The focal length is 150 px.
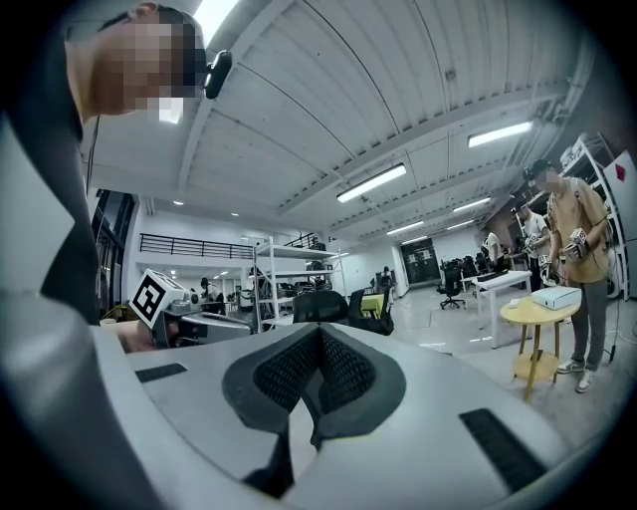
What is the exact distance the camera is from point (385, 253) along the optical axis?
5381mm

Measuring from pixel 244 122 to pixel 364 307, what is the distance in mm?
4202

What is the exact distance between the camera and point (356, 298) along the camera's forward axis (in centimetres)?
265.6

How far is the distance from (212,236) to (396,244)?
902.4cm

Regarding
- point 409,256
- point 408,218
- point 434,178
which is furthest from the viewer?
point 409,256

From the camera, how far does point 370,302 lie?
11.539 feet

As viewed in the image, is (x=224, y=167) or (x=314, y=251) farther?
(x=314, y=251)

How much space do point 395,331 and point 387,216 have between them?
343.9cm

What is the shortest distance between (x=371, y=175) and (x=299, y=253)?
2.128m

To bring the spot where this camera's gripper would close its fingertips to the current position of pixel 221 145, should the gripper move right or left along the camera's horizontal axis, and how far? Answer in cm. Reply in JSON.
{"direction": "left", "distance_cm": 127.6}

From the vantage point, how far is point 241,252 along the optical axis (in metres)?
8.033

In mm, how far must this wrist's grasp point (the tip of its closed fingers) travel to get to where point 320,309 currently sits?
725

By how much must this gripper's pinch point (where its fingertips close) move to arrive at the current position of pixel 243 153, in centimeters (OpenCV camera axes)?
(-105.4, -138.6, 165.2)

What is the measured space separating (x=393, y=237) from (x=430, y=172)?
331.7 cm

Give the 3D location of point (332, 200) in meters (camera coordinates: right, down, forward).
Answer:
(0.312, -1.140, 3.406)

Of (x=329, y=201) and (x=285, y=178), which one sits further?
(x=329, y=201)

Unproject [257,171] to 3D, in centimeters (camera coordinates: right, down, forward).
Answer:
(-100.4, -125.4, 217.0)

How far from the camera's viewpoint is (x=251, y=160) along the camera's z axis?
1.924 metres

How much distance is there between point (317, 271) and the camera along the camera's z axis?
10.415ft

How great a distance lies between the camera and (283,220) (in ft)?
11.856

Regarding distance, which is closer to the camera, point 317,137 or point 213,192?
point 317,137

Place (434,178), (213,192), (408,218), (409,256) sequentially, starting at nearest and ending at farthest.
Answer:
(213,192) < (434,178) < (408,218) < (409,256)

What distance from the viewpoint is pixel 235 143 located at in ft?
5.153

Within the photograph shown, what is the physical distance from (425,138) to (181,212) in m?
8.328

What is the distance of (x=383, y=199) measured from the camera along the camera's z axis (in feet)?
11.714

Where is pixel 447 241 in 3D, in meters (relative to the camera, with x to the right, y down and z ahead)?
(4.985, -0.310, 4.829)

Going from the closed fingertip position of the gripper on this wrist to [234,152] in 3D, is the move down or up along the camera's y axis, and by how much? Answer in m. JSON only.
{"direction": "up", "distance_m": 1.389}
